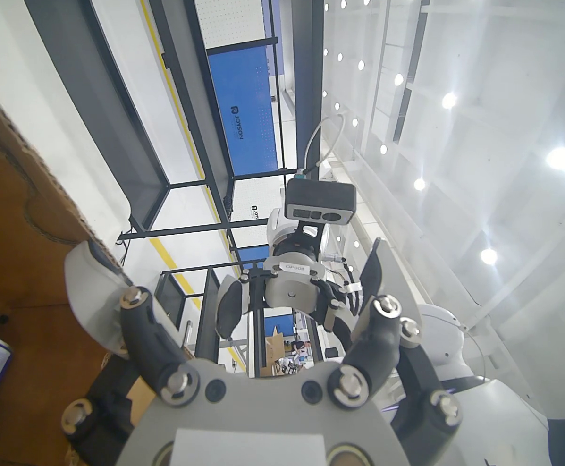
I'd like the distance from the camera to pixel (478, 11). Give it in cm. 315.6
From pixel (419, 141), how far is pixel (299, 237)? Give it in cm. 556.3
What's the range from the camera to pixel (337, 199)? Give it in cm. 21.5
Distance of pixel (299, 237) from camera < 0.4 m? yep
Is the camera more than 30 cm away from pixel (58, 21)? yep
